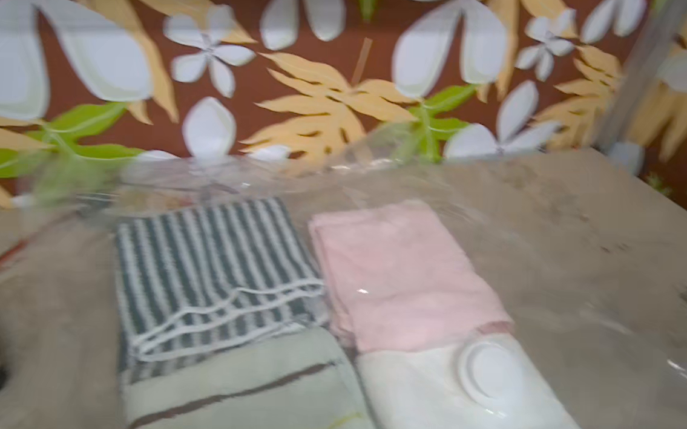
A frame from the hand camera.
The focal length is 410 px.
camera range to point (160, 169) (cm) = 54
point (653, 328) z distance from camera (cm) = 44
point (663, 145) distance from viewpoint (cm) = 75
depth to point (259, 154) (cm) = 59
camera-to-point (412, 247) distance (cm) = 45
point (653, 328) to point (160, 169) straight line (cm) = 61
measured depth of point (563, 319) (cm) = 44
